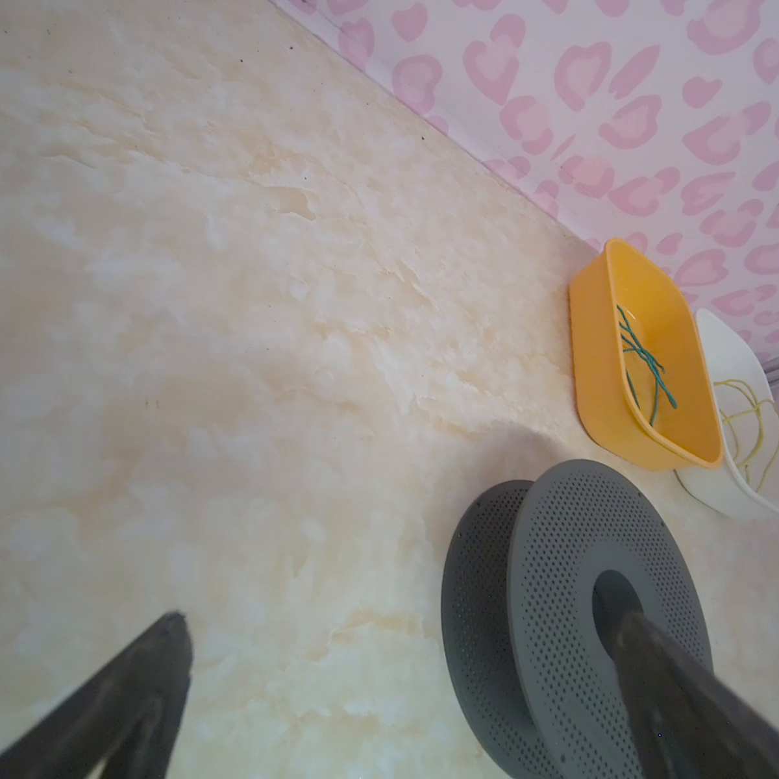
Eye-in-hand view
- Tell me if the grey spool @ (594, 553) is further right than the fingers. Write 1 for yes and 0 for no.
= 1
- distance from camera to the grey spool @ (594, 553), in cm? Just the number.
= 29.4
